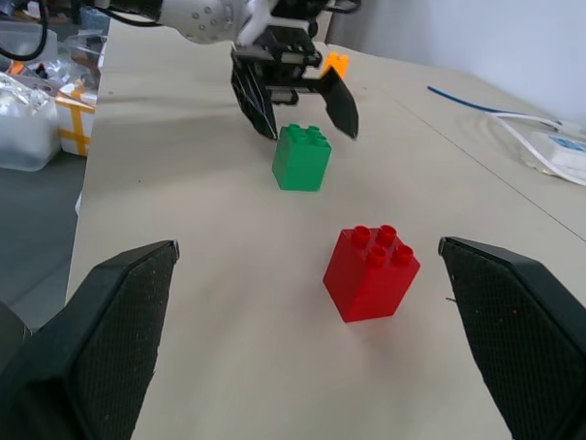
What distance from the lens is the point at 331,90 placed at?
34.6 centimetres

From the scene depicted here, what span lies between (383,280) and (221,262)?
88mm

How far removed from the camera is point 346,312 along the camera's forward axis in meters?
0.195

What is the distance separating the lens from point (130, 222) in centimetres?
22.5

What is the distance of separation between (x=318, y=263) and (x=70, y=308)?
17.4 cm

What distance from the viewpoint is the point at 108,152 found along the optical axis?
0.280m

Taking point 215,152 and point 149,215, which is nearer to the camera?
point 149,215

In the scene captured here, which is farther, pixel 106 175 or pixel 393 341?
pixel 106 175

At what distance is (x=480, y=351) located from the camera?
0.083 m

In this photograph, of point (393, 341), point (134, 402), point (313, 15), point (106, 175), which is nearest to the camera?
point (134, 402)

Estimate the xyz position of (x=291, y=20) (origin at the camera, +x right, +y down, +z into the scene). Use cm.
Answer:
(-0.1, -16.7, 31.8)

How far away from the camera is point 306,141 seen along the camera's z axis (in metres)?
0.274

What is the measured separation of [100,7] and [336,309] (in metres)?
0.301

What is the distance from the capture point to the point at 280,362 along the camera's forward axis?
0.170 m

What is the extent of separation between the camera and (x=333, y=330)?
0.190 m

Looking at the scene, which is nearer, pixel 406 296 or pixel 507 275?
pixel 507 275

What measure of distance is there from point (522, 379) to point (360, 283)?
11.4 cm

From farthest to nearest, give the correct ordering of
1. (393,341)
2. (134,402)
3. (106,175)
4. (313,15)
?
(313,15) → (106,175) → (393,341) → (134,402)

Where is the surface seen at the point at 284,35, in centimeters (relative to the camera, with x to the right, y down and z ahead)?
(-0.7, -15.3, 31.5)

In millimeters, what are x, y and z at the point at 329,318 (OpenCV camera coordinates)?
(19, 51, 197)

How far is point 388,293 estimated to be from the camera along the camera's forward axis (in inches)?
7.52

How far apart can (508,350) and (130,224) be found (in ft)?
0.672
